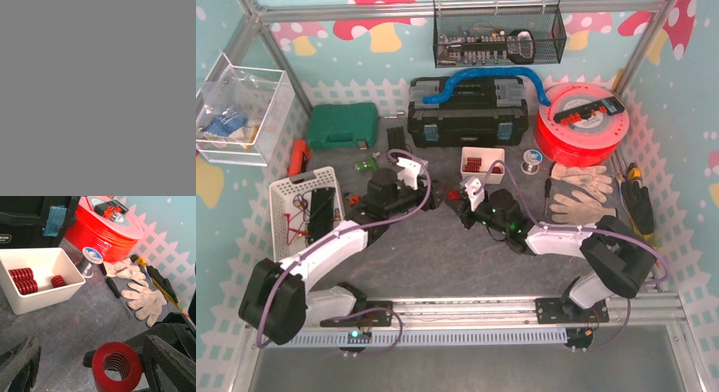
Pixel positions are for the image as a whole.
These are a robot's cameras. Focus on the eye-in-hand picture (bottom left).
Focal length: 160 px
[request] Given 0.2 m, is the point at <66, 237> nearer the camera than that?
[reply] No
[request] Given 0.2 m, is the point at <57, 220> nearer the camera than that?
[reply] No
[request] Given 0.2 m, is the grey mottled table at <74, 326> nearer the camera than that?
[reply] No
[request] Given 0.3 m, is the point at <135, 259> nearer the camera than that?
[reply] No
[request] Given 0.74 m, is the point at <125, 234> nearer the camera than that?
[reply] Yes
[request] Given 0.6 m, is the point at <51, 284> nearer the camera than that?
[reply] Yes
